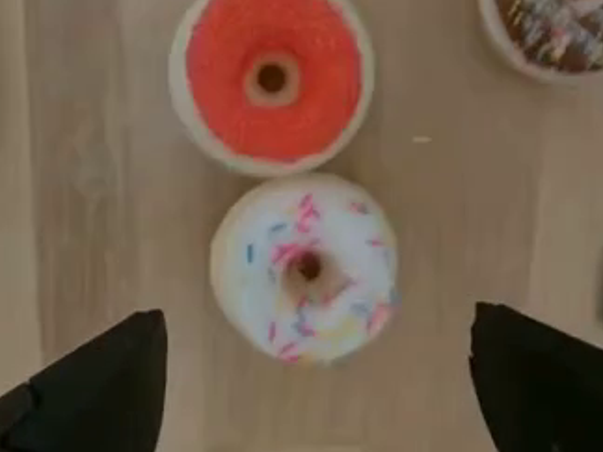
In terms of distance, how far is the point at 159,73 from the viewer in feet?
0.51

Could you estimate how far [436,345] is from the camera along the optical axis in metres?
0.18

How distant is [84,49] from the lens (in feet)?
0.50

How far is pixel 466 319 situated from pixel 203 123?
0.09 metres

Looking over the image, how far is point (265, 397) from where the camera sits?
17.3cm

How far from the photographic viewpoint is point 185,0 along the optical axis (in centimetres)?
15.2

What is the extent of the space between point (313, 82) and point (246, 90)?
0.051 ft

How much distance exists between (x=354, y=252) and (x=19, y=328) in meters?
0.09

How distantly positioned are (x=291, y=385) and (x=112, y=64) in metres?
0.10

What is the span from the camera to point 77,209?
0.16 metres

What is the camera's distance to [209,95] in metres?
0.14

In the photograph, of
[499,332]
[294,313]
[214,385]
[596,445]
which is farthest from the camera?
[214,385]

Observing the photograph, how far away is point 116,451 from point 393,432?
4.60 inches

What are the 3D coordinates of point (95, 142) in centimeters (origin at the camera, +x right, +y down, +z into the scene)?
(-5.5, -2.2, 15.5)

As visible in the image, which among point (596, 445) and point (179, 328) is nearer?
point (596, 445)

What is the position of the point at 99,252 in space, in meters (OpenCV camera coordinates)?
(-0.055, 0.007, 0.160)

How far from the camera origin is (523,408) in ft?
0.30

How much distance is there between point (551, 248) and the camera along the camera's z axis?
17.5cm

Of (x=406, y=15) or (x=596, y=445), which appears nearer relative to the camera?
(x=596, y=445)

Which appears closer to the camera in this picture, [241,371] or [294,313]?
[294,313]

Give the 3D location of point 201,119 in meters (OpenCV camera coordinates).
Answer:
(-0.023, -0.024, 0.136)

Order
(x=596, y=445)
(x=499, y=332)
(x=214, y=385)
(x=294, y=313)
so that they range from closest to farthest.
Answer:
(x=596, y=445), (x=499, y=332), (x=294, y=313), (x=214, y=385)

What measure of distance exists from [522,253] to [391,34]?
7.1 centimetres
